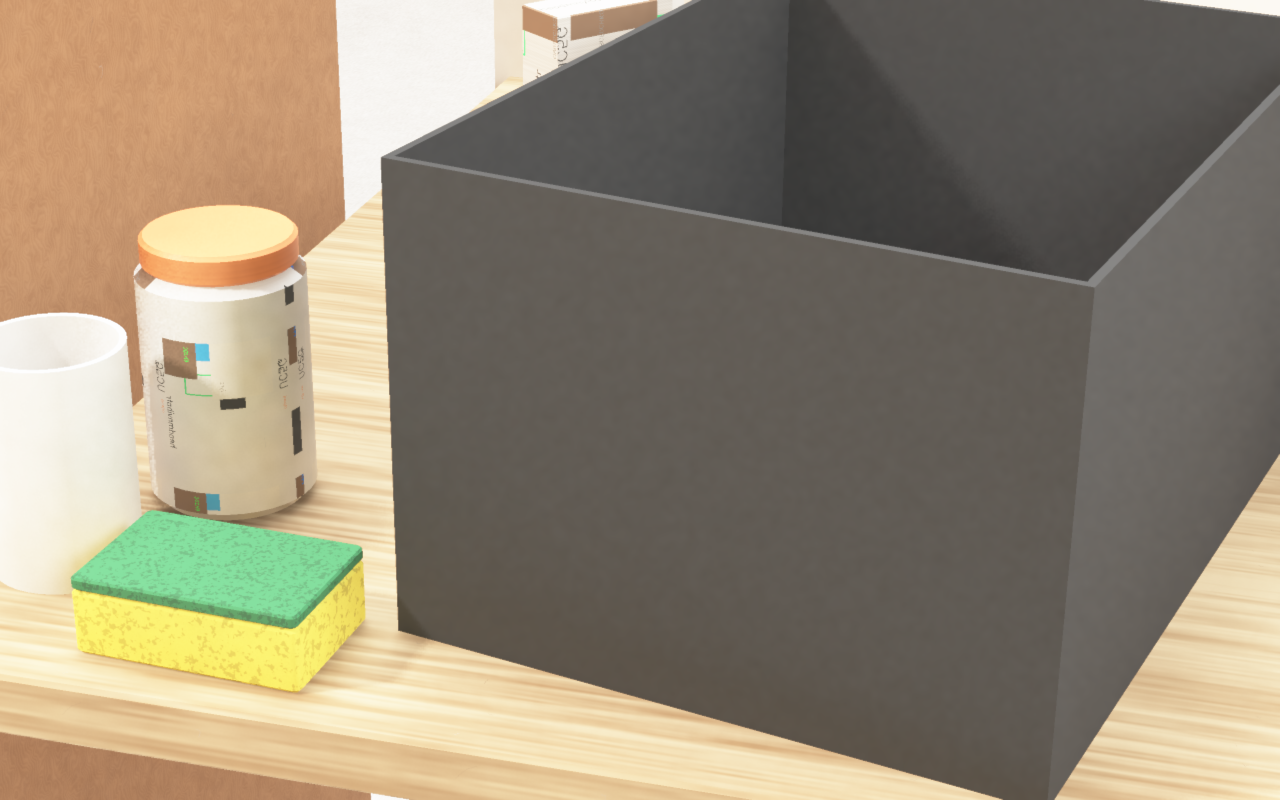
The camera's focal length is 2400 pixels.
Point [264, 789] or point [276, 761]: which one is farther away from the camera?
Point [264, 789]
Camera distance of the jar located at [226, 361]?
Approx. 112.0 cm
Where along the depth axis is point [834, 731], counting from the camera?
Approx. 97.1 cm
